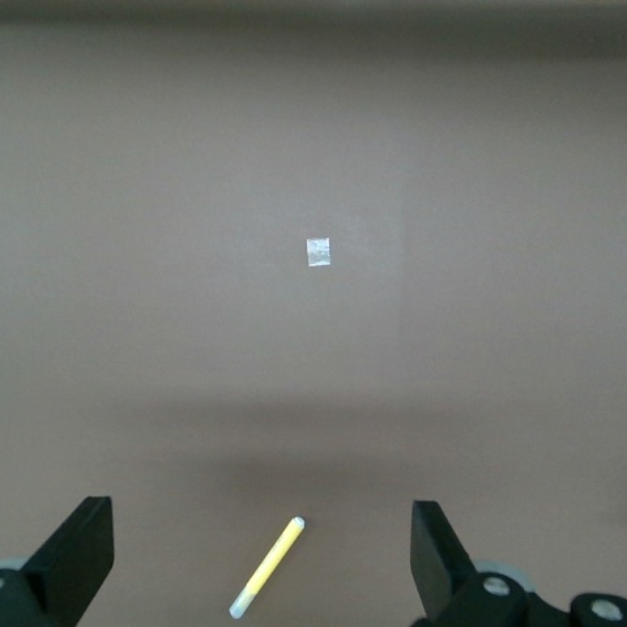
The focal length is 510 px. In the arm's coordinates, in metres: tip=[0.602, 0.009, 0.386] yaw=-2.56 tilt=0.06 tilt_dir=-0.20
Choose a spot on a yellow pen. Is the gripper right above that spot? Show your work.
Yellow pen: at (269, 567)
Spot straight below the gripper: (300, 358)
Offset right in the picture ≈ -0.037 m
Offset up in the picture ≈ -0.228 m
Picture right, in the arm's axes = (cos(yaw), sin(yaw)) = (cos(-2.56), sin(-2.56)) = (-0.836, -0.549)
Picture up, in the arm's axes = (-sin(yaw), cos(yaw)) = (0.549, -0.836)
Move = offset right · picture right + offset up · picture up = -0.037 · (-0.836, -0.549) + (-0.228) · (0.549, -0.836) = (-0.094, 0.211) m
Target = tip + move = (0.602, 0.009) + (-0.094, 0.211) = (0.508, 0.220) m
Length of the move = √((-0.094)² + 0.211²) = 0.231 m
Lined up (within 0.02 m)? 0.231 ≥ 0.02, so no
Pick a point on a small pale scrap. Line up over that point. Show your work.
Small pale scrap: at (319, 250)
Spot straight below the gripper: (300, 358)
Offset right in the picture ≈ 0.023 m
Offset up in the picture ≈ 0.118 m
Picture right, in the arm's axes = (cos(yaw), sin(yaw)) = (cos(-2.56), sin(-2.56)) = (-0.836, -0.549)
Picture up, in the arm's axes = (-sin(yaw), cos(yaw)) = (0.549, -0.836)
Move = offset right · picture right + offset up · picture up = 0.023 · (-0.836, -0.549) + 0.118 · (0.549, -0.836) = (0.046, -0.111) m
Target = tip + move = (0.602, 0.009) + (0.046, -0.111) = (0.648, -0.102) m
Length of the move = √(0.046² + (-0.111)²) = 0.120 m
Already lined up (within 0.02 m)? 0.120 ≥ 0.02, so no
